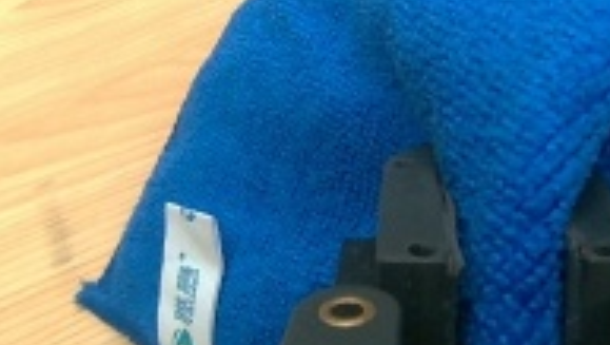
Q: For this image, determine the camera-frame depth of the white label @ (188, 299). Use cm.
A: 14.0 cm
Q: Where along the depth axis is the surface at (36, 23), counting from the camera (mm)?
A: 247 mm
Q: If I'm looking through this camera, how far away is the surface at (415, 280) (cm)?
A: 7.5 cm
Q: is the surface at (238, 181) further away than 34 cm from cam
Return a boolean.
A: False
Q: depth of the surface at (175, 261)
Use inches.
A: 5.7 in
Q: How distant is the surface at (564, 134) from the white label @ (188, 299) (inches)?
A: 3.4 in
